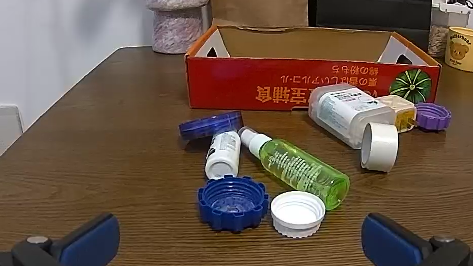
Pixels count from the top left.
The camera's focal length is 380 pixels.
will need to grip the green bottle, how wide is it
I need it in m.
0.031 meters.
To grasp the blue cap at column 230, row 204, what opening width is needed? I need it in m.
0.052 meters.
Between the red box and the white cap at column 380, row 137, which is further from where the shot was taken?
The red box.
